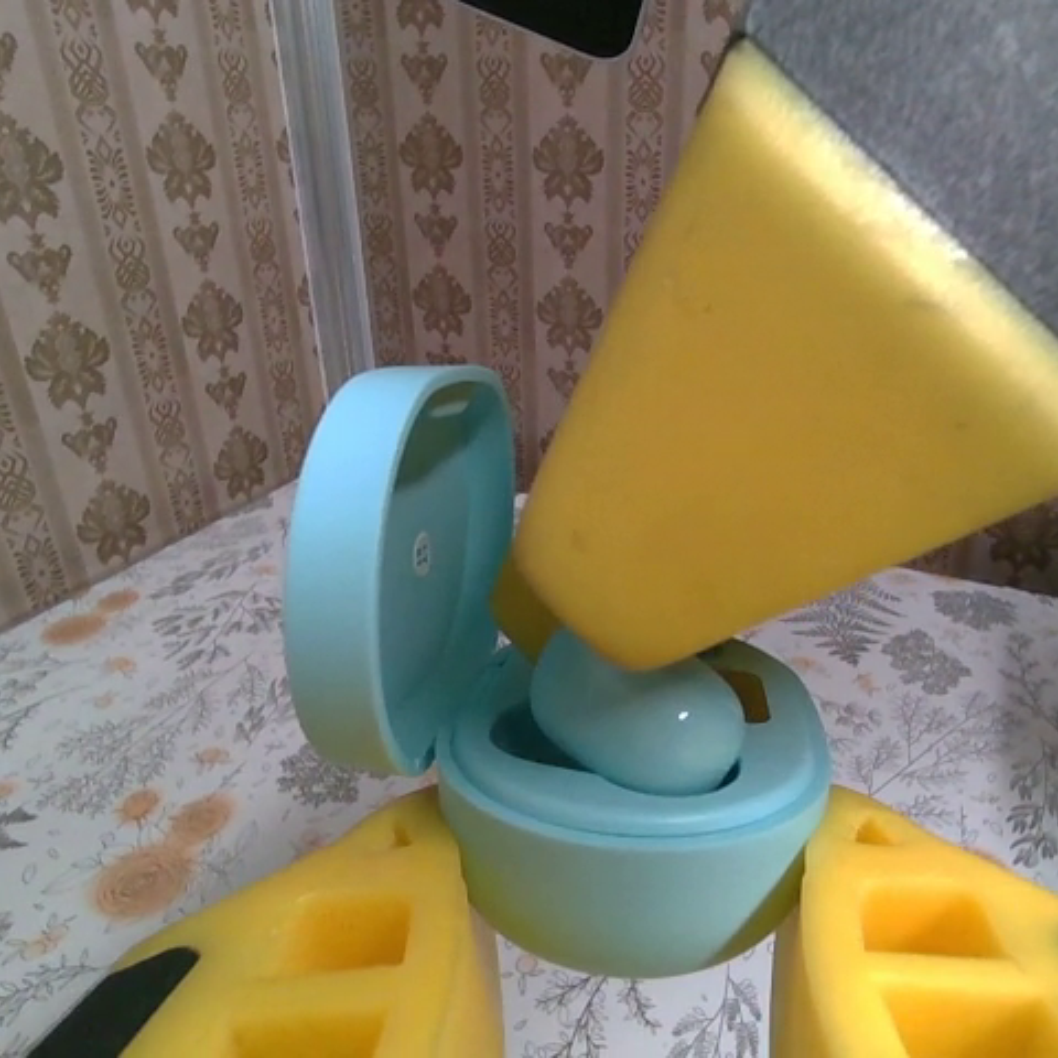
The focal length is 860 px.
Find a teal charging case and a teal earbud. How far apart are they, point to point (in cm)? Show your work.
Teal charging case: at (631, 871), depth ≈ 6.9 cm
Teal earbud: at (642, 717), depth ≈ 7.4 cm
Offset in the image plane ≈ 1.1 cm
Depth offset = 7.4 - 6.9 = 0.5 cm
Straight-line distance = sqrt(offset in the image plane^2 + depth offset^2) = sqrt(1.1^2 + 0.5^2) = 1.2 cm
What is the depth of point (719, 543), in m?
0.060
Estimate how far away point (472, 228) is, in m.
0.806
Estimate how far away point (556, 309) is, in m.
0.807
